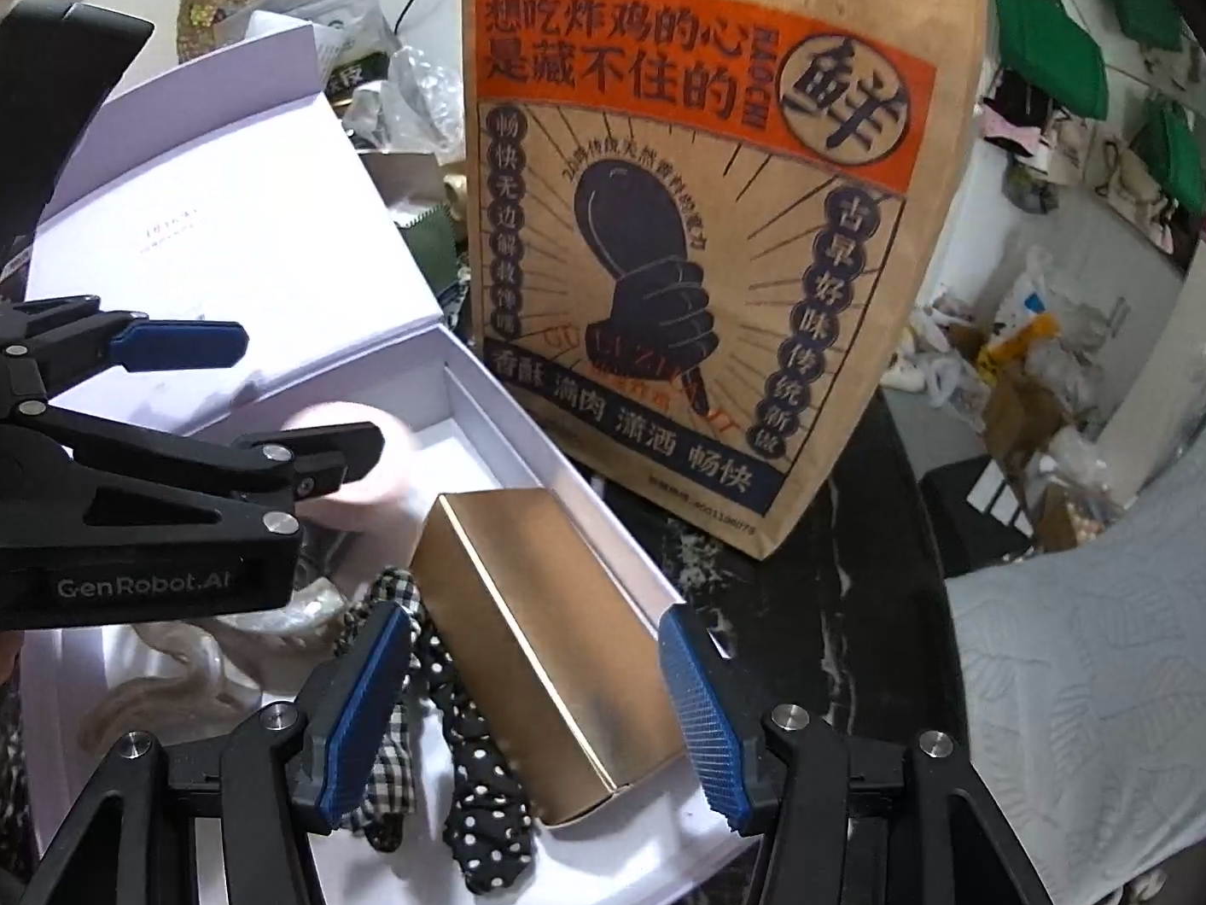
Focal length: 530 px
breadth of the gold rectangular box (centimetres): 5.5
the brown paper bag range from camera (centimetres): 10.8
